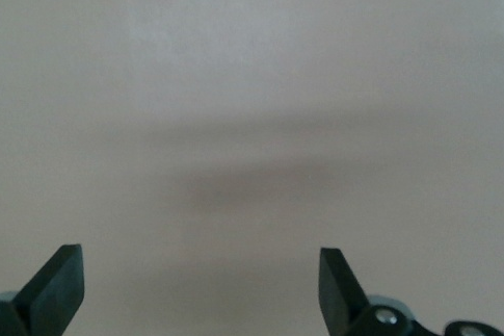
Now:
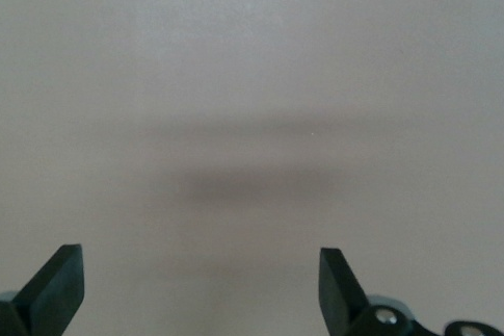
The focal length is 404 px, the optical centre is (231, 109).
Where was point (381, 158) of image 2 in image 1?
[379, 197]
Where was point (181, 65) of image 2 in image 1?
[179, 118]
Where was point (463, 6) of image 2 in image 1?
[448, 47]
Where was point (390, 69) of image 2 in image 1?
[381, 111]
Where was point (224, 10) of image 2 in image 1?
[219, 64]
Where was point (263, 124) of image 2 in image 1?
[262, 170]
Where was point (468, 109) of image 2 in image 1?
[460, 145]
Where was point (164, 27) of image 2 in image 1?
[161, 83]
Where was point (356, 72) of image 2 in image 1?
[349, 115]
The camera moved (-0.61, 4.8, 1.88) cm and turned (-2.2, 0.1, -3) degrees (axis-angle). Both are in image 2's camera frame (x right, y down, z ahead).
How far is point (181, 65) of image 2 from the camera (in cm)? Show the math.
In image 1: (179, 118)
Lens distortion: small
Corrected for the turn = (179, 118) rotated by (2.2, -0.1, 3) degrees = (178, 100)
Disparity in y = 100 - 65 = 35 px
Pixels from centre = 100 - 109 = -9 px
Depth = (focal length · move down - pixels from centre · move ahead) / disparity = (404 · 4.8 - (-9) · 1.88) / 35 = (1939.2 - (-16.92)) / 35 = 1956.12 / 35 = 55.9 cm
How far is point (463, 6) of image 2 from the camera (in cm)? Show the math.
In image 1: (448, 47)
Lens distortion: small
Corrected for the turn = (448, 47) rotated by (2.2, -0.1, 3) degrees = (452, 43)
Disparity in y = 43 - 6 = 37 px
Pixels from centre = 43 - 109 = -66 px
Depth = (focal length · move down - pixels from centre · move ahead) / disparity = (404 · 4.8 - (-66) · 1.88) / 37 = (1939.2 - (-124.08)) / 37 = 2063.28 / 37 = 55.8 cm
